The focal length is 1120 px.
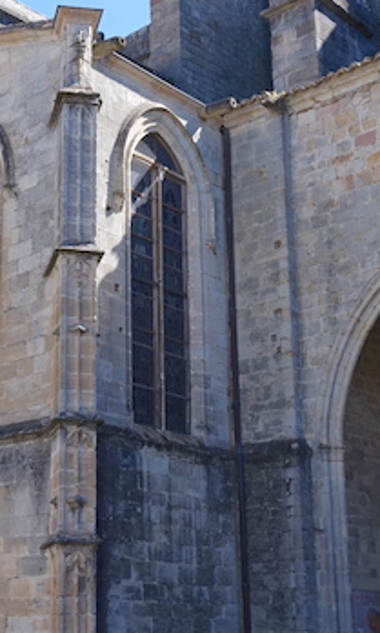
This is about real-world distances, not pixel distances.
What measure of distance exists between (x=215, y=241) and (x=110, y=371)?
288 centimetres

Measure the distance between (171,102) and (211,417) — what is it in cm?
405

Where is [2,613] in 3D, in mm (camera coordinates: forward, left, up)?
(11810, 2000, -3176)

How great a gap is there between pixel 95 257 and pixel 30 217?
1.50 meters

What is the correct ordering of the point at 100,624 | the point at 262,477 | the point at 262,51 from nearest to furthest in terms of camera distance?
the point at 100,624, the point at 262,477, the point at 262,51

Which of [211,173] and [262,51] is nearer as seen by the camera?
[211,173]

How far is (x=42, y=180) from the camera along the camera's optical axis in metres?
13.0

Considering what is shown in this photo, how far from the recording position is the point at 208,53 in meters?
16.7

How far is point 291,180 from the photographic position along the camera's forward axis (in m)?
14.4

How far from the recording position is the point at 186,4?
16576mm

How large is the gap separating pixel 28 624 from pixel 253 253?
555cm

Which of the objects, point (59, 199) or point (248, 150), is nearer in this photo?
point (59, 199)

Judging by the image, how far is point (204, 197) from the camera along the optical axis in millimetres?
14516

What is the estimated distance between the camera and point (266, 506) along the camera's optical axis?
1336 centimetres

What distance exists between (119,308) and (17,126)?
9.08 ft

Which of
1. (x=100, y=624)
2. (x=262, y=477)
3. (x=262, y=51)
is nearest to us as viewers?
(x=100, y=624)

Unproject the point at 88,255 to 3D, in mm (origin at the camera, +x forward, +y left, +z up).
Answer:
(11934, 1094, 655)

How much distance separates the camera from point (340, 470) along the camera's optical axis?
43.9 feet

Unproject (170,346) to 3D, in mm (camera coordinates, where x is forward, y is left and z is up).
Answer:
(13511, 247, -361)

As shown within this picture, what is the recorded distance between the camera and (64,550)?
11.0m

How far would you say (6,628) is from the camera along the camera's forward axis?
1172 cm

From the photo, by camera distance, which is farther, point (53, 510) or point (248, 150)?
point (248, 150)

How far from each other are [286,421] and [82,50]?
498cm
